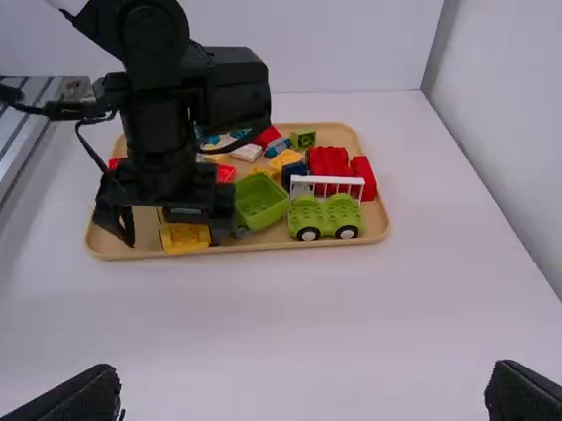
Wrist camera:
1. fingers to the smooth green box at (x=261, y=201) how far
Estimated at 417 mm.
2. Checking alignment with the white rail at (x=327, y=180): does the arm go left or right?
Right, that's it.
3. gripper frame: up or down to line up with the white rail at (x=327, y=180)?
The gripper should go down.
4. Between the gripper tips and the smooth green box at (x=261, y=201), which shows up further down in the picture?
In the picture, the gripper tips appear further down.
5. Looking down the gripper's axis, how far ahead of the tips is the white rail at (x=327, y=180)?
423 mm or so.
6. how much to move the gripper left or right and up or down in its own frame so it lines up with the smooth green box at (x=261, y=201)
It's 57 mm left and 98 mm down.
